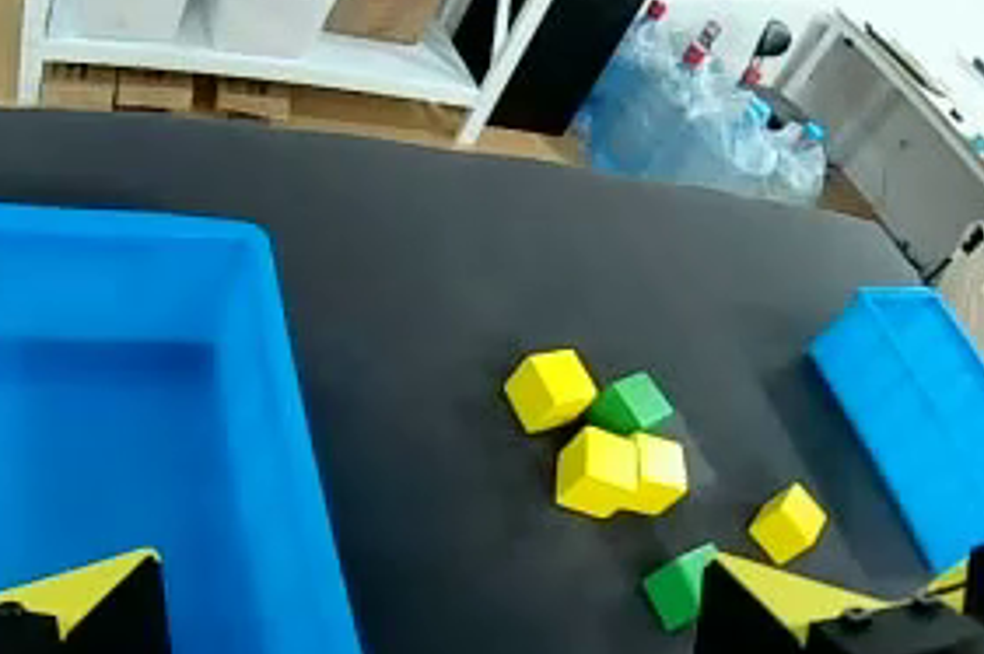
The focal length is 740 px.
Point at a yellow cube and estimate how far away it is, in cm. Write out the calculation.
Position in the image: (548, 386)
Edges: (512, 406), (587, 369)
Span in the image = √((587 - 512)² + (406 - 369)²) = 84 px
True span ≈ 4.4 cm
Depth = focal length · true span / span in the image = 740 · 4.4 / 84 = 38.8 cm
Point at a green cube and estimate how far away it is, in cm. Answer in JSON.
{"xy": [632, 403], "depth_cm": 37.7}
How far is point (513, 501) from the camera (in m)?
0.343
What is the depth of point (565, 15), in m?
1.760
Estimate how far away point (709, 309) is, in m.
0.527
